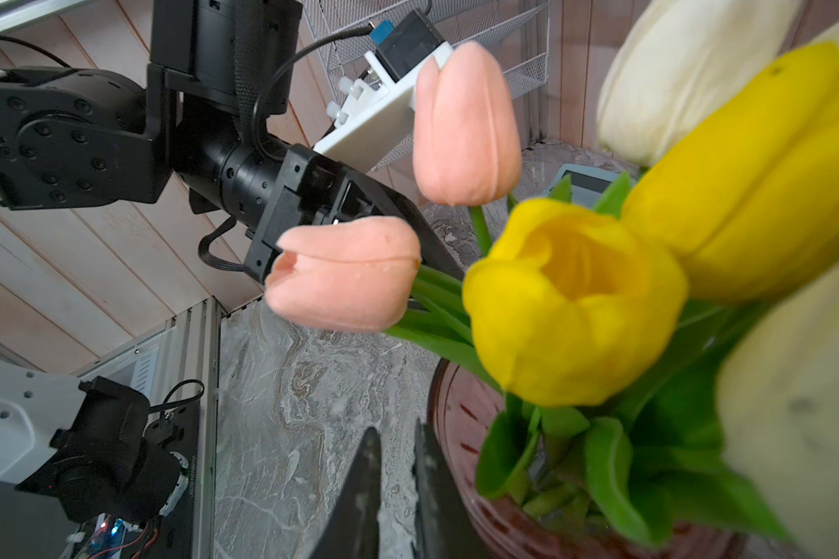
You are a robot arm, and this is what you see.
**Question:** To touch the pink tulip @ (344, 268), would the camera have to travel farther than the yellow tulip @ (774, 188) is from it?
**Answer:** yes

**Question:** If the arm picks up the yellow tulip @ (774, 188) and sets it down on the pink tulip @ (344, 268), is its sideways motion in the image leftward?
**Answer:** yes

**Question:** If this photo were printed across a two-page spread, which page would the yellow tulip @ (774, 188) be on, left or right?
**Answer:** right

**Question:** In a depth image where larger numbers mean farther from the camera, which would have the smaller value, the pink tulip @ (344, 268) or the yellow tulip @ (774, 188)?
**Answer:** the yellow tulip

